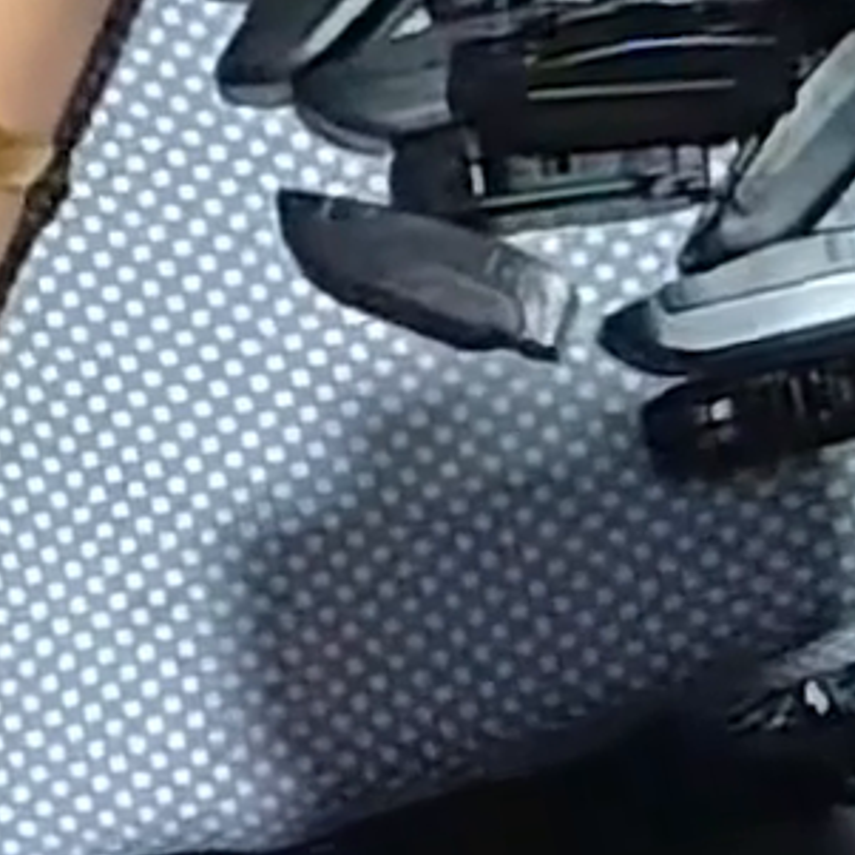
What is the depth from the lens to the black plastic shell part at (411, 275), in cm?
33.0
